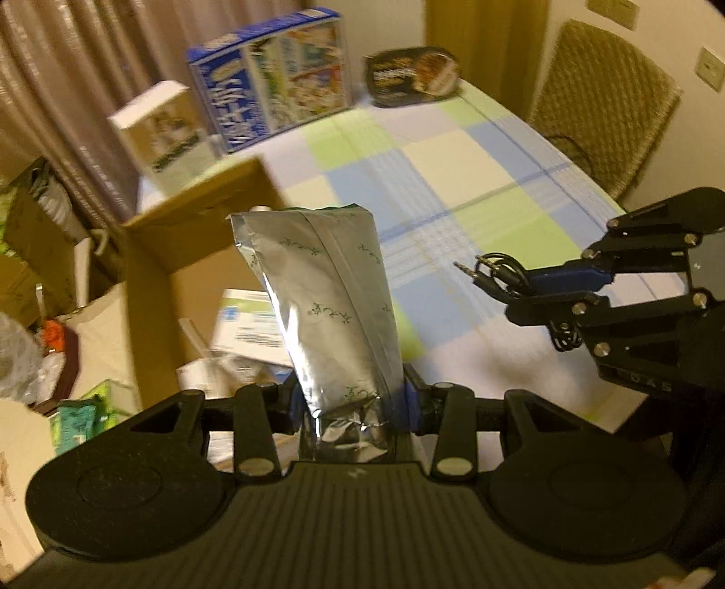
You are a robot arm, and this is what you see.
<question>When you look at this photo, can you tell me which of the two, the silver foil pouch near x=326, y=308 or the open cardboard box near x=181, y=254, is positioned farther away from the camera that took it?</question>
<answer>The open cardboard box</answer>
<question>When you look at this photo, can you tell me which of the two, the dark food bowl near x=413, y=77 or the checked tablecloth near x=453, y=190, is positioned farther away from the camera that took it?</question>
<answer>The dark food bowl</answer>
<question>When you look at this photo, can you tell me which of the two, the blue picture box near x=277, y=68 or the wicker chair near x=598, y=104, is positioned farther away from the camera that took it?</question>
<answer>The wicker chair</answer>
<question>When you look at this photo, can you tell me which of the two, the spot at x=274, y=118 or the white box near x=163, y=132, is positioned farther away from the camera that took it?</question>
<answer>The spot at x=274, y=118</answer>
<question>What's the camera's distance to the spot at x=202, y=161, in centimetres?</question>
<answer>Around 58.9 cm</answer>
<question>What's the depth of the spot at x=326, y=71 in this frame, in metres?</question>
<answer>Around 0.562 m</answer>
